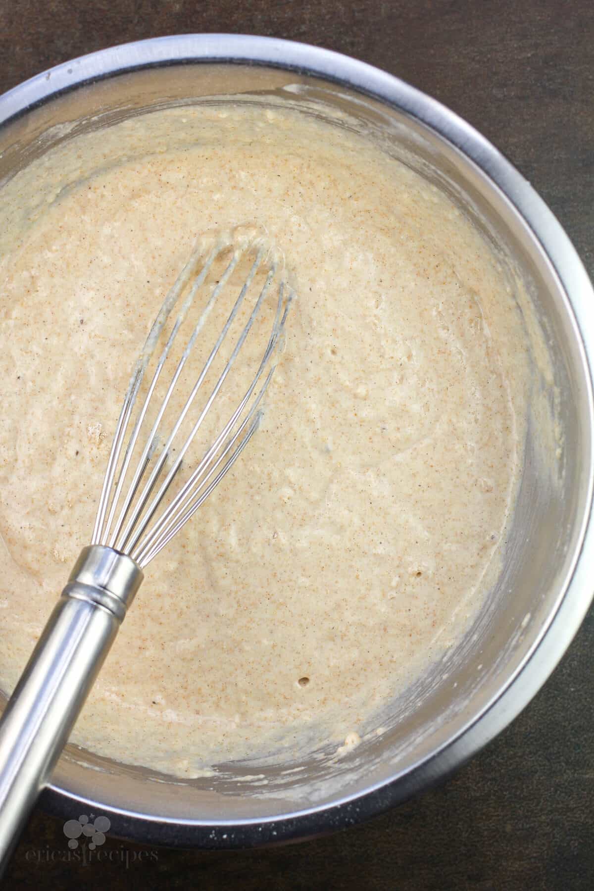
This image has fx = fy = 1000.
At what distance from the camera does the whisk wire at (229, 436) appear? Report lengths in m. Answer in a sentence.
The camera is 0.356 m from the whisk wire at (229, 436).
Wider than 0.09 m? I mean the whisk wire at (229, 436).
no
